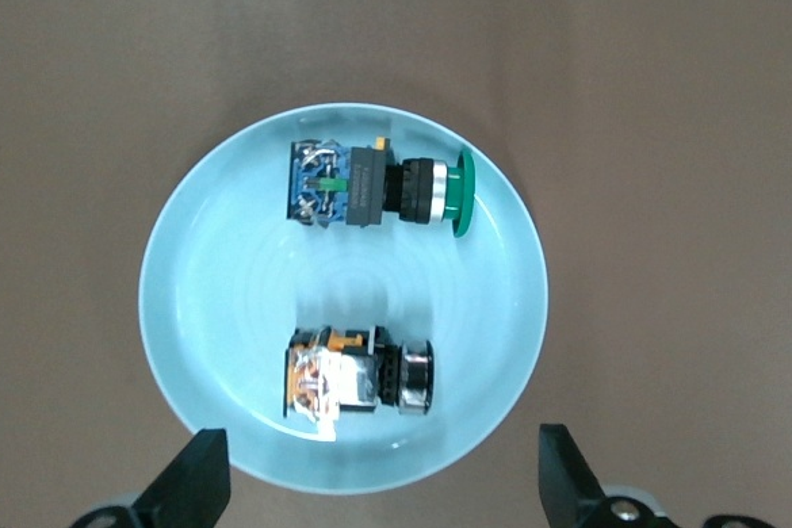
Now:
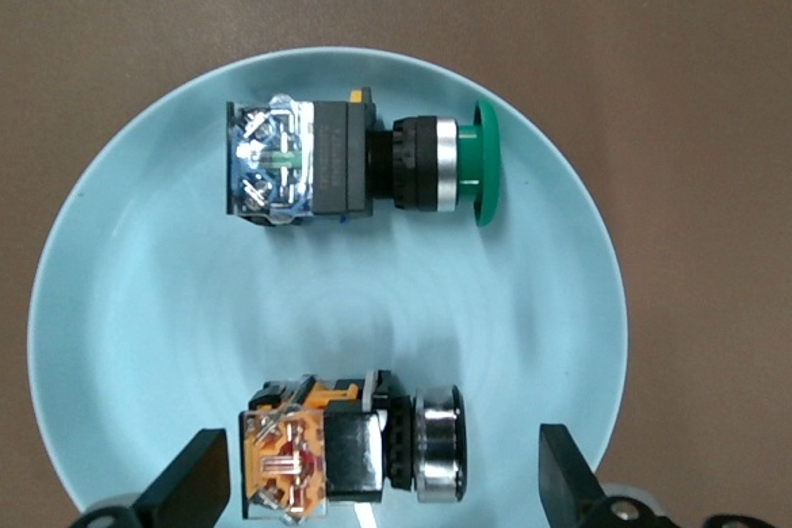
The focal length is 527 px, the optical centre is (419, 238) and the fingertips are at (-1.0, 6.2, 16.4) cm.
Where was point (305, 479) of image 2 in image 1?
[325, 395]
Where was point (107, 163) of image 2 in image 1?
[198, 172]
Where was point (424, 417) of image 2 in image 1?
[407, 360]
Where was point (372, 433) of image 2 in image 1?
[373, 368]
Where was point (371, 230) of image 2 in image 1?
[379, 230]
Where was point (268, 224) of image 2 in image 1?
[310, 224]
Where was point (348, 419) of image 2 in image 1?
[358, 358]
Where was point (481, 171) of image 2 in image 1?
[461, 202]
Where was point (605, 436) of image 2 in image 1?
[525, 380]
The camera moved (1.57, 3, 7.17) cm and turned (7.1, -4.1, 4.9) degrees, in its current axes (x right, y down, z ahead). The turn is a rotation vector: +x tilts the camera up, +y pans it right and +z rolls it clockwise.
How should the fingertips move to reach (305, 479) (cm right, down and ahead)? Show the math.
Match in image 1: (325, 395)
Lens distortion: small
With the camera's turn undone = (325, 395) rotated by (-7.1, 4.1, -4.9) degrees = (377, 474)
Disparity in x = 377 - 305 = 72 px
Pixels from centre = 377 - 419 = -42 px
Depth = (focal length · move right - pixels from centre · move ahead) / disparity = (527 · 1.57 - (-42) · 7.17) / 72 = (827.39 - (-301.14)) / 72 = 1128.53 / 72 = 15.7 cm
Right of the camera = (x - centre x) · depth / focal length = (305 - 419) · 15.7 / 527 = -3.4 cm
Down from the camera = (y - centre y) · depth / focal length = (479 - 238) · 15.7 / 527 = 7.2 cm
Offset = (right, down, depth) - fingertips = (-3.4, 7.2, 15.7) - (-1.0, 6.2, 16.4) = (-2.4, 1.0, -0.7) cm
Between the fingers? maybe
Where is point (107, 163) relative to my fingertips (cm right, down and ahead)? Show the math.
Match in image 1: (198, 172)
Lens distortion: small
With the camera's turn undone = (198, 172) rotated by (-7.1, 4.1, -4.9) degrees = (240, 255)
Disparity in x = 240 - 107 = 133 px
Pixels from centre = 240 - 419 = -179 px
Depth = (focal length · move right - pixels from centre · move ahead) / disparity = (527 · 1.57 - (-179) · 7.17) / 133 = (827.39 - (-1283.43)) / 133 = 2110.82 / 133 = 15.9 cm
Right of the camera = (x - centre x) · depth / focal length = (107 - 419) · 15.9 / 527 = -9.4 cm
Down from the camera = (y - centre y) · depth / focal length = (163 - 238) · 15.9 / 527 = -2.3 cm
Offset = (right, down, depth) - fingertips = (-9.4, -2.3, 15.9) - (-1.0, 6.2, 16.4) = (-8.4, -8.5, -0.5) cm
Between the fingers? no
